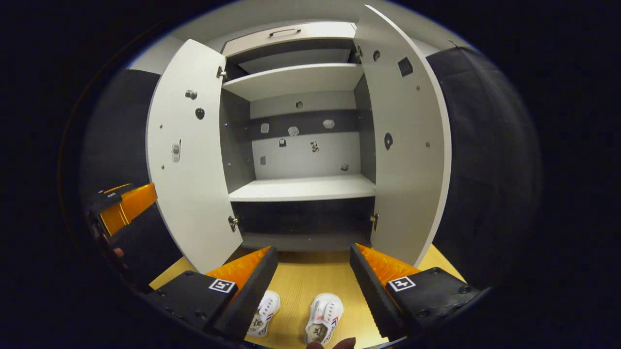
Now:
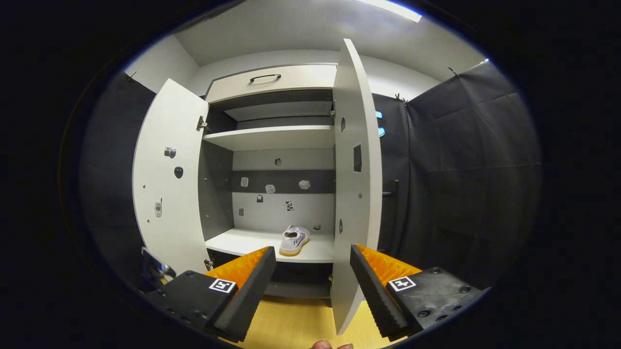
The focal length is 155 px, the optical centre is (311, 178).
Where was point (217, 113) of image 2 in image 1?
[233, 66]
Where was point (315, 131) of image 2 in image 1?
[341, 68]
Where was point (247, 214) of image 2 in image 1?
[269, 161]
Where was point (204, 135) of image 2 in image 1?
[224, 83]
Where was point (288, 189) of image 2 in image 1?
[312, 130]
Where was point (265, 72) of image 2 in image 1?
[284, 28]
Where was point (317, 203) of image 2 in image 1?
[343, 142]
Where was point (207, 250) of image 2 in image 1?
[232, 204]
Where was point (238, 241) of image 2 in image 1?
[263, 190]
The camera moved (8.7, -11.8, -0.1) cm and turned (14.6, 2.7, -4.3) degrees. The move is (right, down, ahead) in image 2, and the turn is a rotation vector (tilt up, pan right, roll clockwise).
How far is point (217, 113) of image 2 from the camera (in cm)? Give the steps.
Same point in image 1: (233, 66)
Lens distortion: too large to triangulate
Estimated depth ≈ 50.0 cm
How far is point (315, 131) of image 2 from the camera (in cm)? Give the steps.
Same point in image 1: (341, 68)
Lens distortion: too large to triangulate
Estimated depth ≈ 45.2 cm
